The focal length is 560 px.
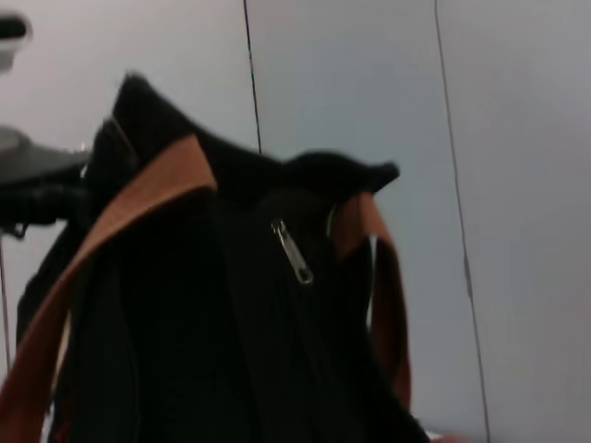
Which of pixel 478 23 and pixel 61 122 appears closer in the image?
pixel 478 23

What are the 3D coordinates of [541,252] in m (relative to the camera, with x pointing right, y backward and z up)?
(0.246, -0.578, -0.031)

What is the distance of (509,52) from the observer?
0.600 m

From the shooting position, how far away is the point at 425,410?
2.347 feet

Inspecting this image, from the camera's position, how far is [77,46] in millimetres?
845

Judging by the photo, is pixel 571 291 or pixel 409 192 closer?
pixel 571 291

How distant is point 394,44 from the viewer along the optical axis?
28.95 inches

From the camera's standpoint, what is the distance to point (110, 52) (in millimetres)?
871

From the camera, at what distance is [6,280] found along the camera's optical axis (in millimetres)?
768

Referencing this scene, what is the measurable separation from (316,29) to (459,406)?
570 mm

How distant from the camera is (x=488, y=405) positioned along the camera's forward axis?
0.638 m

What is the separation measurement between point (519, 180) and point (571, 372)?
0.200 m

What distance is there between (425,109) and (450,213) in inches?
5.35

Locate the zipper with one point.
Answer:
(293, 253)

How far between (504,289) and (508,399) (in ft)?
0.395

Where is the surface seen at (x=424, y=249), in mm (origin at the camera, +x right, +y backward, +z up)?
(154, -705, -34)

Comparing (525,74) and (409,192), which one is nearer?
(525,74)

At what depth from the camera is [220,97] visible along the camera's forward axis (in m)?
0.965
